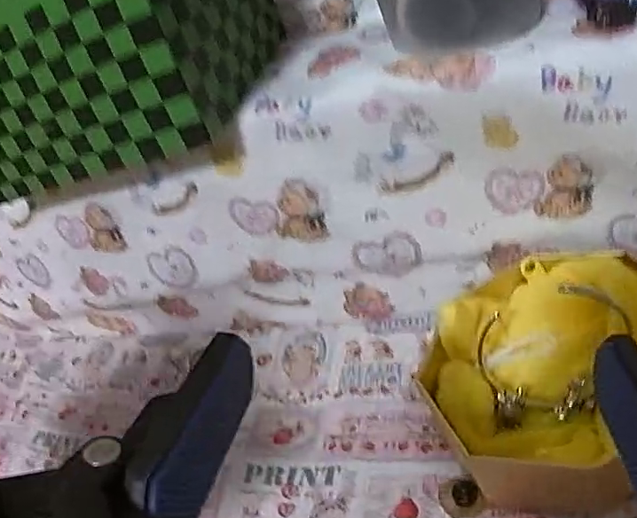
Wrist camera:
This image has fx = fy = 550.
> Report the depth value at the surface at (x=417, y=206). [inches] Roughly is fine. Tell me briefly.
Estimated at 10 inches.
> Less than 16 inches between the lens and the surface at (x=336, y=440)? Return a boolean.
True
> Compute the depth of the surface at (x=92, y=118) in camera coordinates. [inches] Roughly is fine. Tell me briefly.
Approximately 9 inches.
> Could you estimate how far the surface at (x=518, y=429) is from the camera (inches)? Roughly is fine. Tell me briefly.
8 inches from the camera.
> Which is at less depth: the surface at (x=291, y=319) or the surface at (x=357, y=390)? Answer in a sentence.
That would be the surface at (x=357, y=390).
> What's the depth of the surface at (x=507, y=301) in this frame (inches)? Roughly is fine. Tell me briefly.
Close to 10 inches.
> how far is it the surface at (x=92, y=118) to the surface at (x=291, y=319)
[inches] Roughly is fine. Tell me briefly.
About 7 inches, straight-line.
